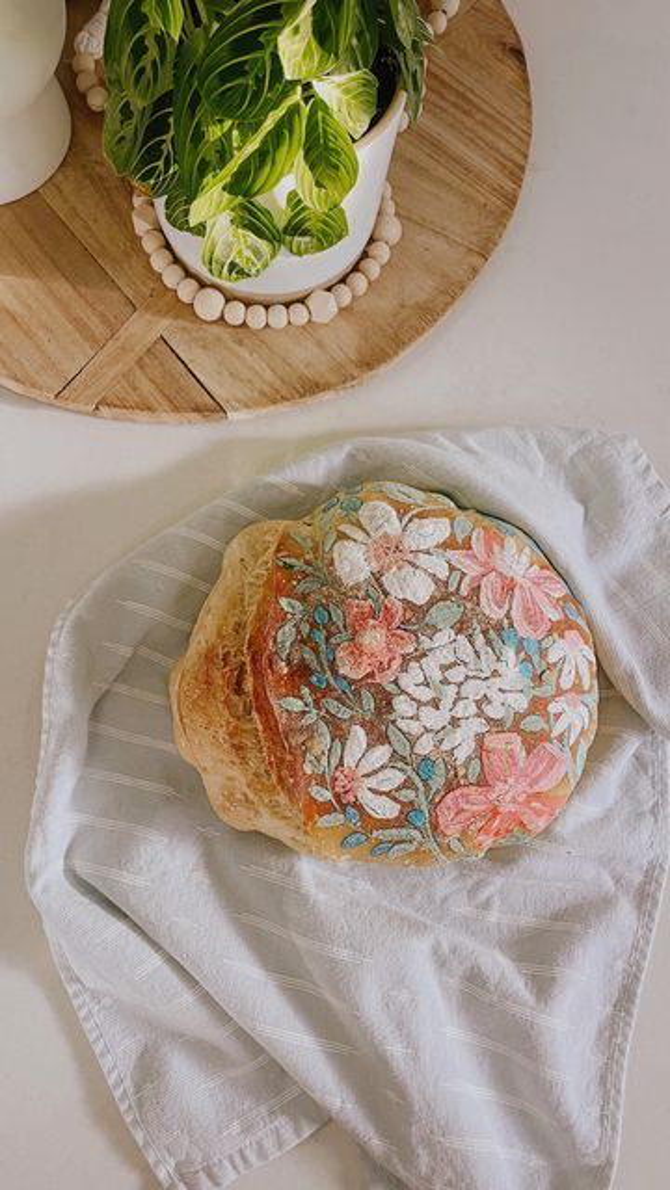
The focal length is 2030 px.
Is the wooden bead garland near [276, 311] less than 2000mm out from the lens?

yep

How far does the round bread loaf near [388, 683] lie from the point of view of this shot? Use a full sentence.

The photo places the round bread loaf near [388, 683] at a depth of 1080mm.

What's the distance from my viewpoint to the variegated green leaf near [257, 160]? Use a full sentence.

The camera's distance to the variegated green leaf near [257, 160] comes out to 1019mm.

